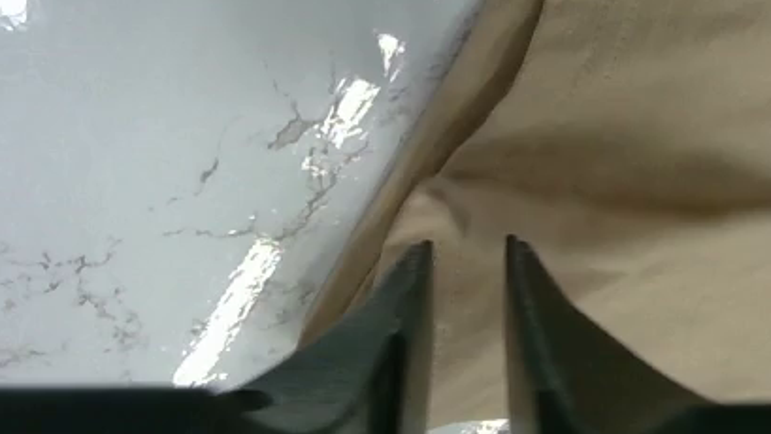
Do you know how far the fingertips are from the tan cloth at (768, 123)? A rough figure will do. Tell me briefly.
Roughly 10 cm.
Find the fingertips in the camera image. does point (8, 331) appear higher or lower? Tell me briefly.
Point (8, 331) is lower in the camera image.
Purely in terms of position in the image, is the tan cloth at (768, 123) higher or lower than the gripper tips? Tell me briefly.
The tan cloth at (768, 123) is higher in the image.
